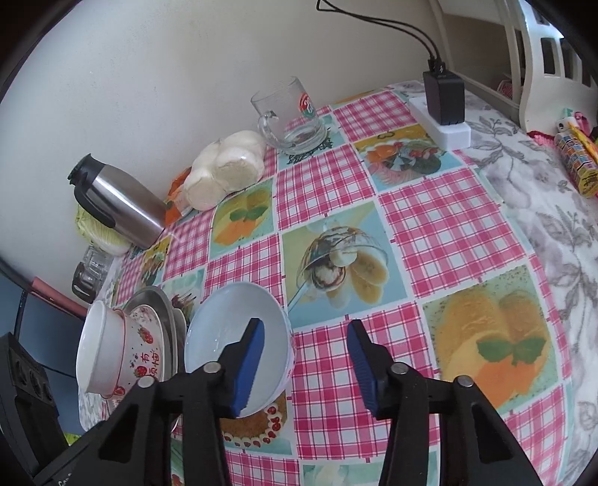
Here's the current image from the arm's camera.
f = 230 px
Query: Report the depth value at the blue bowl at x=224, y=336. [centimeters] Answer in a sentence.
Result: In this image, the depth of the blue bowl at x=224, y=336 is roughly 21.1 cm.
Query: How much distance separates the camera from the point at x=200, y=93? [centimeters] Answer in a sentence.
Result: Along the camera's viewing axis, the point at x=200, y=93 is 36.2 cm out.
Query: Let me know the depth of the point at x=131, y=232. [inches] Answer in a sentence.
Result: The camera sees the point at x=131, y=232 at a depth of 16.4 in.
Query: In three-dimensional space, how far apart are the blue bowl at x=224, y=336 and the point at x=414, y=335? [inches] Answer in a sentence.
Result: Measured in 3D, the distance from the blue bowl at x=224, y=336 to the point at x=414, y=335 is 6.9 in.
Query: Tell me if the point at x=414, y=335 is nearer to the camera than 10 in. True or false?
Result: True.
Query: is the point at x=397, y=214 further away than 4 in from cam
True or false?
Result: True.
